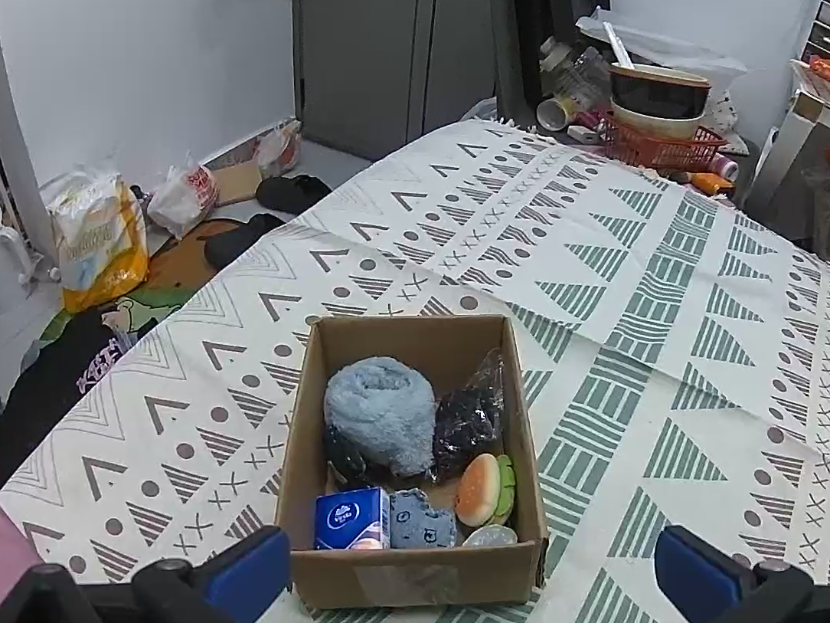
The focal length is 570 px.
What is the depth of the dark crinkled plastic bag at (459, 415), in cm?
43.8
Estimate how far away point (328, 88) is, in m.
1.559
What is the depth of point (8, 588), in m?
0.327
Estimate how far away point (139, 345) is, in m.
0.500
